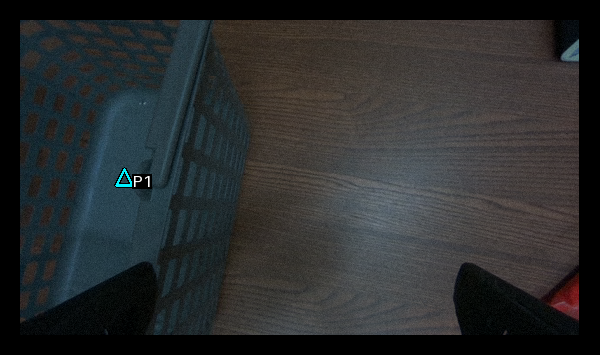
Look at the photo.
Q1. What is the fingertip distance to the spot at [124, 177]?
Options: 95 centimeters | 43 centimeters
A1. 43 centimeters

